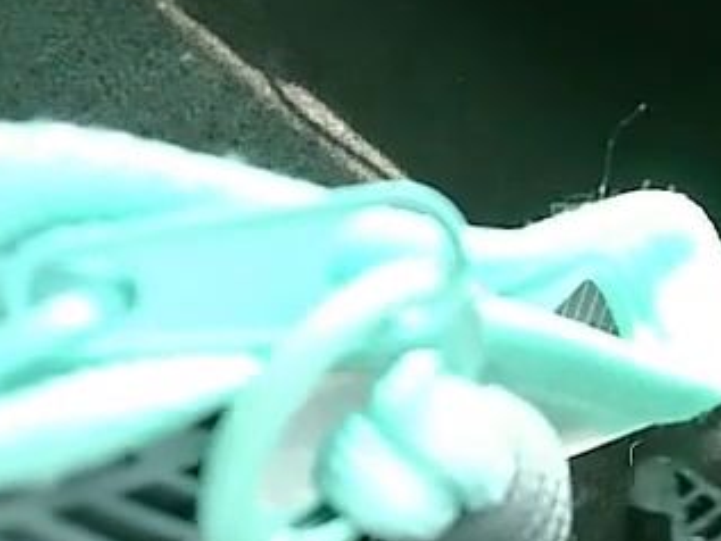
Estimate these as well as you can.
Tell me: the spot at 626,139 or the spot at 380,446, which is nearer the camera?
the spot at 380,446
In this photo, does the spot at 178,289 lie less than 72 millimeters from the point the shot was taken from?
no
If I'm looking through this camera, how far away is the spot at 483,96?
about 359 millimeters
How far back from the lens is the spot at 437,157?
about 346 millimeters
Tell me how far into the scene the spot at 524,62 sits, measured from the camera.
about 368 millimeters
Check whether the distance from the camera to the spot at 360,110 is below 500 millimeters.
yes
